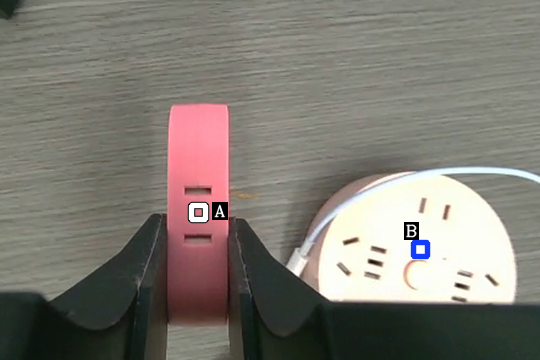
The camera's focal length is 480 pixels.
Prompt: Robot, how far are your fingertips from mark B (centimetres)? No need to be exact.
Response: 13 cm

